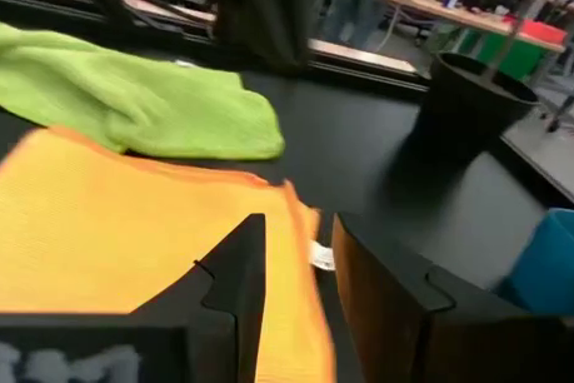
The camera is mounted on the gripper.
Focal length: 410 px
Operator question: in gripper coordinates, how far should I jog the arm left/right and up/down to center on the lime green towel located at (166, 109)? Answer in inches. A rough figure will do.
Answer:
left 4 inches, then down 1 inch
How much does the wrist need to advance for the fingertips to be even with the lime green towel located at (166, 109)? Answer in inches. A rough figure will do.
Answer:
around 10 inches
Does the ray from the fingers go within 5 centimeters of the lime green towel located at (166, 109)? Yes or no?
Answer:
no
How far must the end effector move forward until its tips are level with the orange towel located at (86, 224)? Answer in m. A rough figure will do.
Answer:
around 0.10 meters
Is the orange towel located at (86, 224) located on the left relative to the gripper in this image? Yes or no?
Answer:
yes
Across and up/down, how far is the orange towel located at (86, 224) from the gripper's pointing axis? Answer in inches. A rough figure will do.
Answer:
left 4 inches, then down 2 inches
